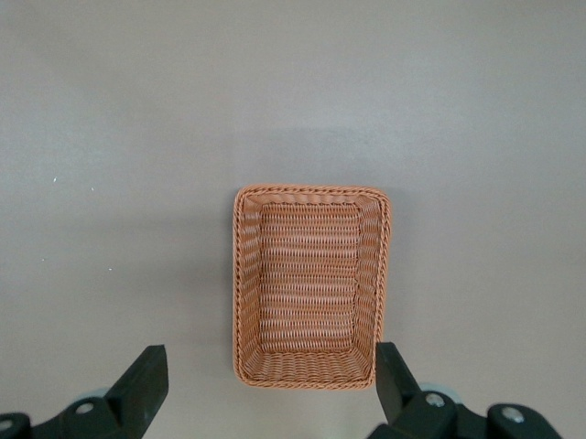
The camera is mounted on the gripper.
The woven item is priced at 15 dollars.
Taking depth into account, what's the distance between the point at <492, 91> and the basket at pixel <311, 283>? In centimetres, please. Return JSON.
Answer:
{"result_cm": 43.5}
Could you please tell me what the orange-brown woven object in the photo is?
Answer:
A wicker-style basket
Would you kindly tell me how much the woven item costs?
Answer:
The woven item costs 15 dollars.
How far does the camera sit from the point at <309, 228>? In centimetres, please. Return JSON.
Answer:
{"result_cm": 60.3}
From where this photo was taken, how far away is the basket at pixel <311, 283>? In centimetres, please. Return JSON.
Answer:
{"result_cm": 61.7}
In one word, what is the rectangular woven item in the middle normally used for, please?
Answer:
Storage
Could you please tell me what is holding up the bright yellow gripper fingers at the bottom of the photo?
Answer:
The gripper fingers at the bottom of the photo are actually black, not bright yellow.
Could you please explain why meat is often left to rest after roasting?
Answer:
Resting helps the meat keep more of its juices when it is cut.
